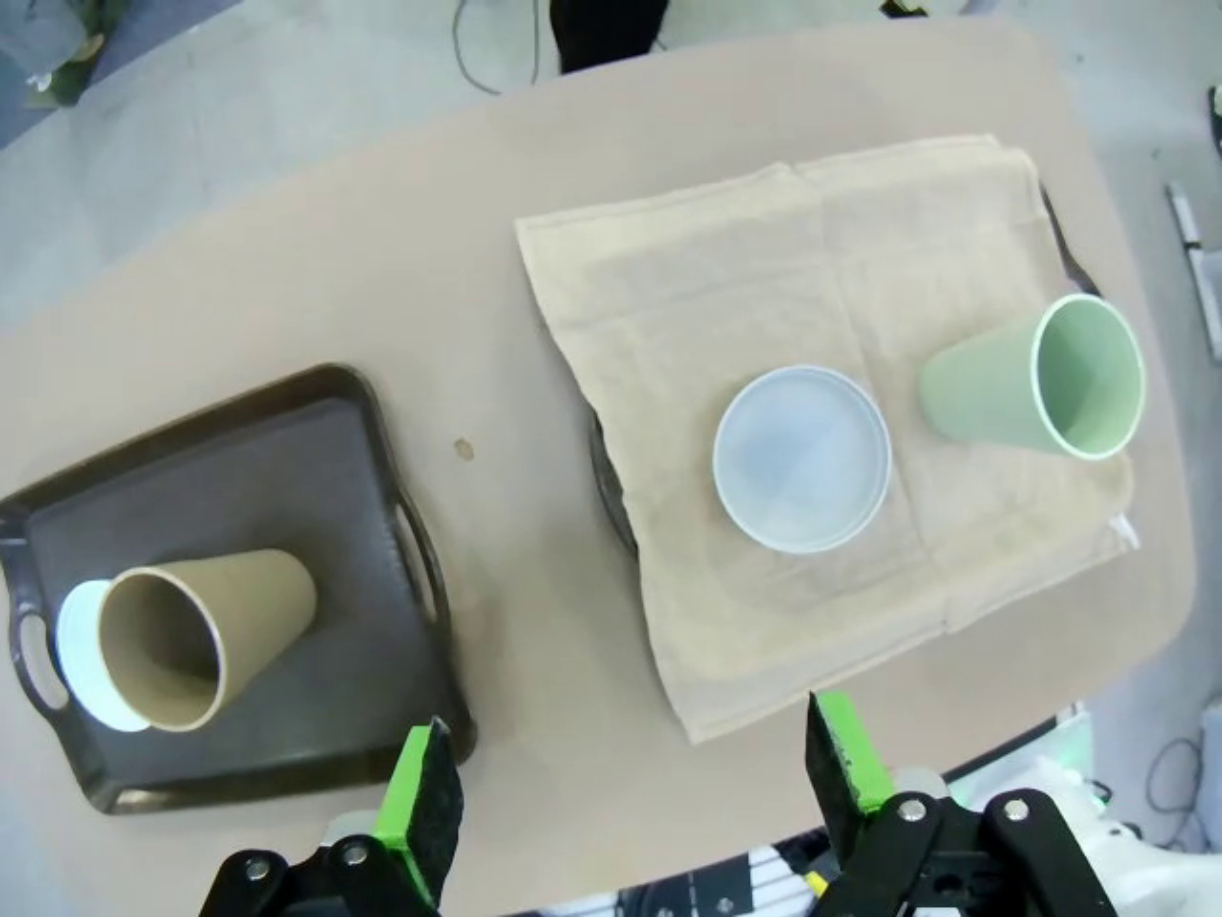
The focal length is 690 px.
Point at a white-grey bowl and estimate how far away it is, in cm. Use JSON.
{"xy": [802, 459], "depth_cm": 44.0}
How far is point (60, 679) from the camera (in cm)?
41.9
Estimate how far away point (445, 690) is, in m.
0.46
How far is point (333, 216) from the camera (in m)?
0.44
